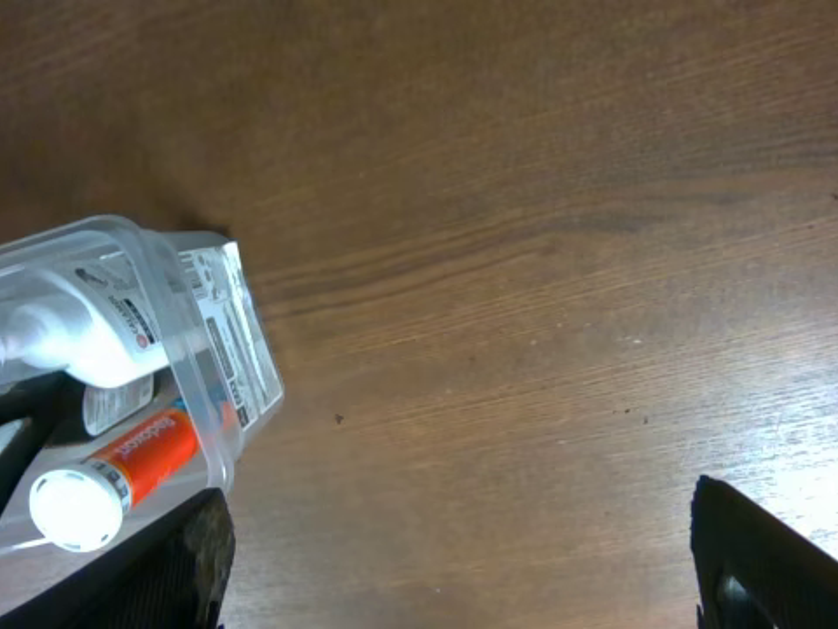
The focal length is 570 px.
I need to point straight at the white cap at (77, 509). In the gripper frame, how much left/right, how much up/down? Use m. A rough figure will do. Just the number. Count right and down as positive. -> (-0.13, 0.08)
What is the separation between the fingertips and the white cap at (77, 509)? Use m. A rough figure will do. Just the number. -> 0.17
